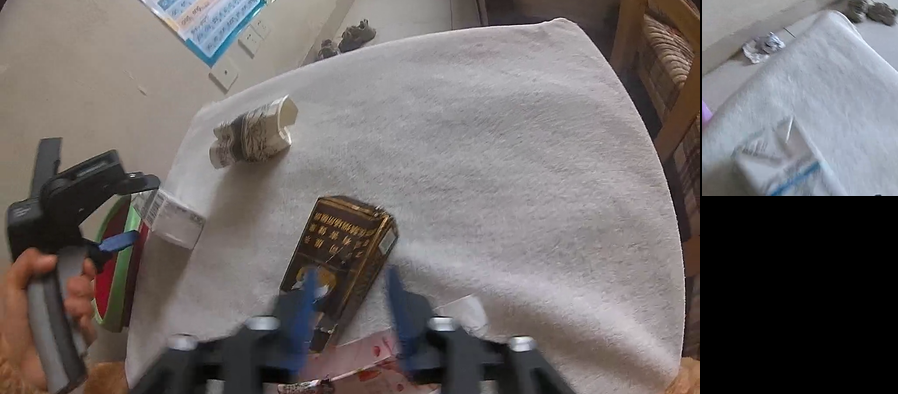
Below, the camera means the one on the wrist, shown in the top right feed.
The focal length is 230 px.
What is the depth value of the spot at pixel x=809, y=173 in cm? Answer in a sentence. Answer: The depth of the spot at pixel x=809, y=173 is 10.5 centimetres.
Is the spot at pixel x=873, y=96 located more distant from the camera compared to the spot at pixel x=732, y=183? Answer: yep
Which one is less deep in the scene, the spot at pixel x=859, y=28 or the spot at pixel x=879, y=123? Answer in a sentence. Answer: Checking the spot at pixel x=859, y=28 against the spot at pixel x=879, y=123, the one with less depth is the spot at pixel x=879, y=123.
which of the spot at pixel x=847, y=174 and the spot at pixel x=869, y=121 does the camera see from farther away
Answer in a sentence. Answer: In terms of distance to the camera, between the spot at pixel x=847, y=174 and the spot at pixel x=869, y=121 the larger belongs to the spot at pixel x=869, y=121.
